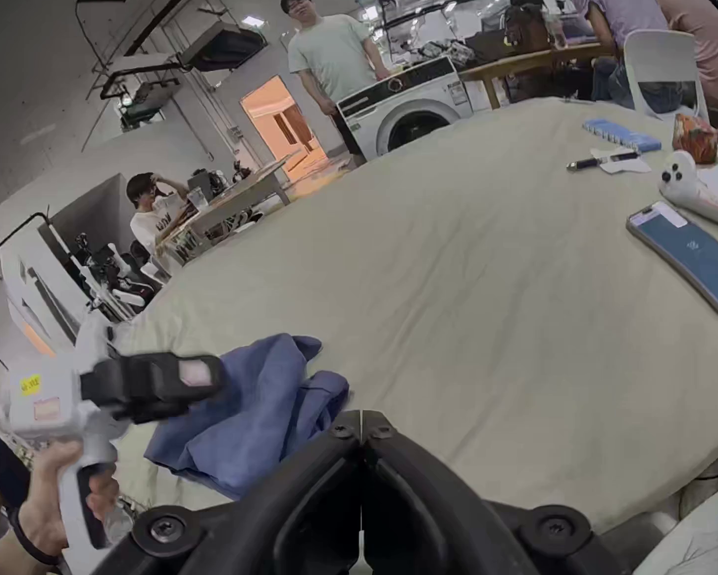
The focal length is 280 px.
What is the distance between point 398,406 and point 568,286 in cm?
17.9

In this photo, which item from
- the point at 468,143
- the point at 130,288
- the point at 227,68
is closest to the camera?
the point at 468,143

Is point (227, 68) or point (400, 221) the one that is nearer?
point (400, 221)

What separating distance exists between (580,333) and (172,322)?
0.86m

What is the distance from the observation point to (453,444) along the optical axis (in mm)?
163

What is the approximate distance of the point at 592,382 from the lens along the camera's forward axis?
0.454 ft

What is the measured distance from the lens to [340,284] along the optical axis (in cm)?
39.2

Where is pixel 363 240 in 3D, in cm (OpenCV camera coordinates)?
(0.7, -7.9, 46.5)

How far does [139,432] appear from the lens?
0.35 meters

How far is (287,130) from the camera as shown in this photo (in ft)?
18.39

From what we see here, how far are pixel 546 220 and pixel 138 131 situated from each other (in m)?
6.57

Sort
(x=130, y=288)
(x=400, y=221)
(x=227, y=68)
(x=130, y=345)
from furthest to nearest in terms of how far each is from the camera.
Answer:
(x=227, y=68) → (x=130, y=288) → (x=130, y=345) → (x=400, y=221)

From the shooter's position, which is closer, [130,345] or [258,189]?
[130,345]

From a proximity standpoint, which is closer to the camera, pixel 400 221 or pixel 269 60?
pixel 400 221

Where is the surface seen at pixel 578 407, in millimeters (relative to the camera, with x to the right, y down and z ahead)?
(141, 77, 134)

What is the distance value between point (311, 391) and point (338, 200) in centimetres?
61.8

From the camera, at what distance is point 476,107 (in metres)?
1.10

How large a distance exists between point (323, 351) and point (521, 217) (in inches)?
11.19

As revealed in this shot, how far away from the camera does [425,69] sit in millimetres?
1005

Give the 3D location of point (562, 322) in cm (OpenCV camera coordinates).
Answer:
(16.0, 2.7, 18.4)

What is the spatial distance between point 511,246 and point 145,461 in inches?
22.65

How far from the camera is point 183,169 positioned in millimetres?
4763

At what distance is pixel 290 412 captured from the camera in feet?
0.67
